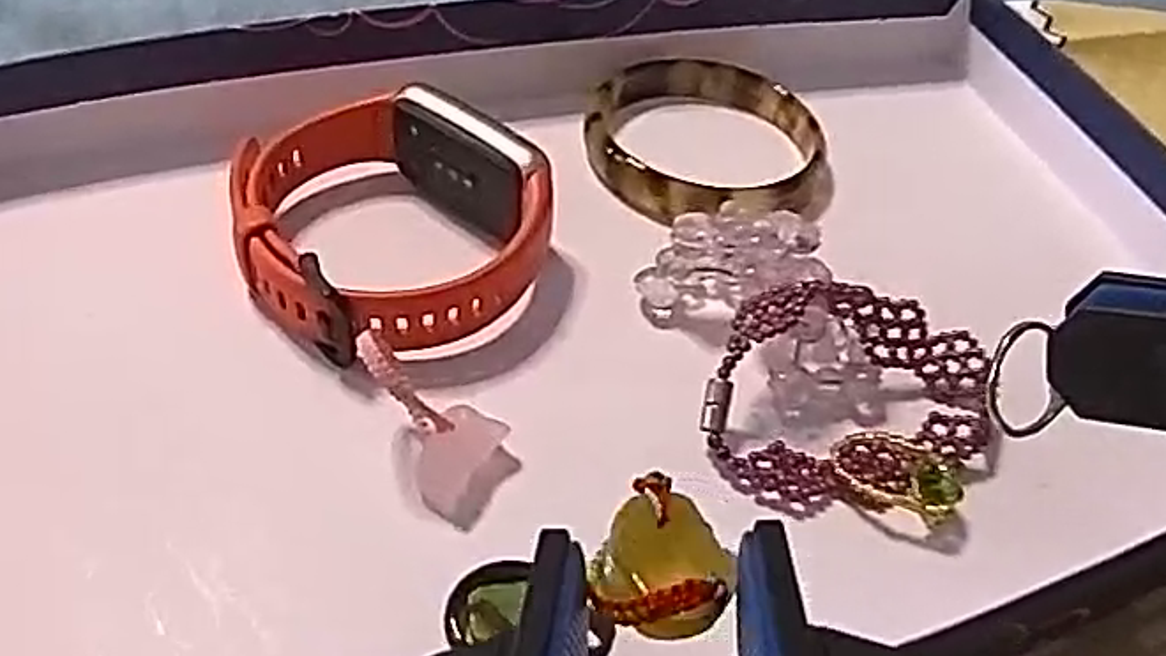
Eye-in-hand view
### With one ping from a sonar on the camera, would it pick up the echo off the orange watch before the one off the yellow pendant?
no

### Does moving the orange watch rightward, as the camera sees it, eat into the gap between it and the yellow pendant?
yes

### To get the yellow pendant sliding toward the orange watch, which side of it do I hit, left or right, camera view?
right

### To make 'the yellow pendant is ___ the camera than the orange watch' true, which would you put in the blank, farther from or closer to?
closer to

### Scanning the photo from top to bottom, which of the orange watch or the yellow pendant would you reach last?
the yellow pendant

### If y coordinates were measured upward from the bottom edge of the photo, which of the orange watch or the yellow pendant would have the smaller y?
the yellow pendant

